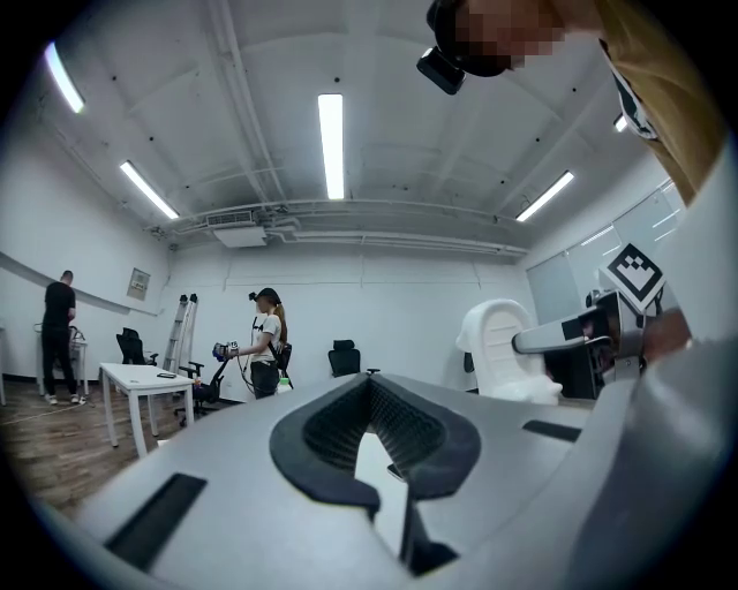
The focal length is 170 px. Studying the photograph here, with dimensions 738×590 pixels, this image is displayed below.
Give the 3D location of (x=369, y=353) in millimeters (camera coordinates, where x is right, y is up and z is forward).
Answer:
(17, -1025, 2775)

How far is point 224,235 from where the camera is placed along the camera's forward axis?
245.0 centimetres

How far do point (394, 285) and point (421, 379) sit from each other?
68.77 inches

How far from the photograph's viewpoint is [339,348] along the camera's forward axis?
2.597m

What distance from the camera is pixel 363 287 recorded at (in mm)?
3104

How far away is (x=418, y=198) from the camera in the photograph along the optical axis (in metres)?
3.289

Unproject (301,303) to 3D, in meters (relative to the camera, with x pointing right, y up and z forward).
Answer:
(-1.158, -0.213, 2.887)

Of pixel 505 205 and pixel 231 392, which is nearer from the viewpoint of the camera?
pixel 231 392

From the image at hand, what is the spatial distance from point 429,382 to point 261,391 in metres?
2.571

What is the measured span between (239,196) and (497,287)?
18.220 feet

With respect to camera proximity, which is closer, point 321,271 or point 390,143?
point 390,143

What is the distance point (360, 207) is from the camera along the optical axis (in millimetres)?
2890

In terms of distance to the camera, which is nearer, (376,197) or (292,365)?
(292,365)

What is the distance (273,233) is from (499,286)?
475.7 centimetres

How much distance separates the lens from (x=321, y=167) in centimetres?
233.6

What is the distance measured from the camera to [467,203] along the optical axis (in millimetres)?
3394

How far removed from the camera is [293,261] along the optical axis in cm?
310.7

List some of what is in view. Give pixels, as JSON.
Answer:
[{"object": "soap dish", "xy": [498, 345]}]
